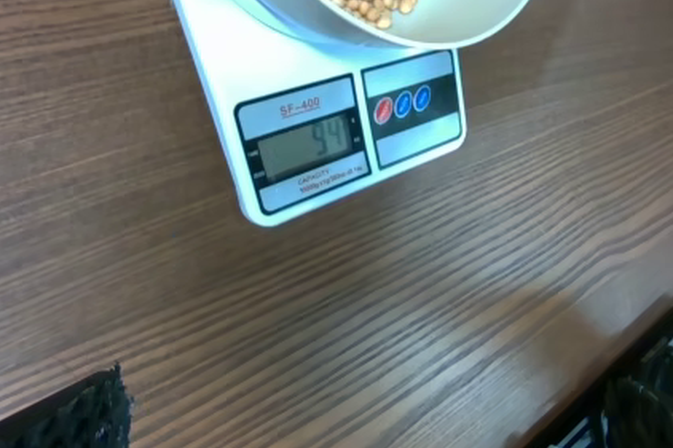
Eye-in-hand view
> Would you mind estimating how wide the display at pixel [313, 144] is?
2.1cm
